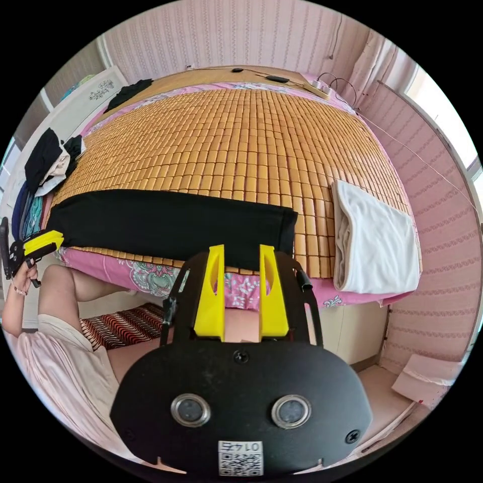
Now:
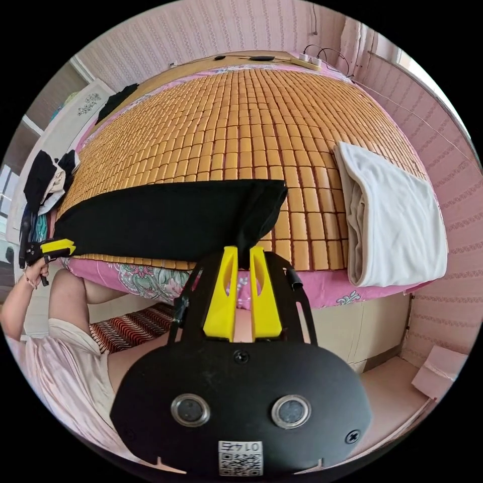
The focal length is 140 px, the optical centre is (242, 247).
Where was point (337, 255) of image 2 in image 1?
[326, 268]
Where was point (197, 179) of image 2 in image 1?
[221, 195]
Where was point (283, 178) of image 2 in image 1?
[291, 206]
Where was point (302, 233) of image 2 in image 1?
[302, 249]
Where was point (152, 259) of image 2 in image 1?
[174, 260]
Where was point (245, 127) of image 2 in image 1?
[263, 154]
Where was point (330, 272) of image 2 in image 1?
[321, 280]
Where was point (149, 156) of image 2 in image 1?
[171, 163]
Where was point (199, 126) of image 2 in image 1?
[221, 144]
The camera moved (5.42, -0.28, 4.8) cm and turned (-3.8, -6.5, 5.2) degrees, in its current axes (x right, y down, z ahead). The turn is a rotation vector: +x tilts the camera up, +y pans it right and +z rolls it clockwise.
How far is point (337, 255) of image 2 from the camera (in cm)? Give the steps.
In image 1: (326, 268)
Lens distortion: too large to triangulate
Depth by eye ≈ 16.3 cm
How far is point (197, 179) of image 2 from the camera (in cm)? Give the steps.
In image 1: (221, 195)
Lens distortion: too large to triangulate
Depth by eye ≈ 21.2 cm
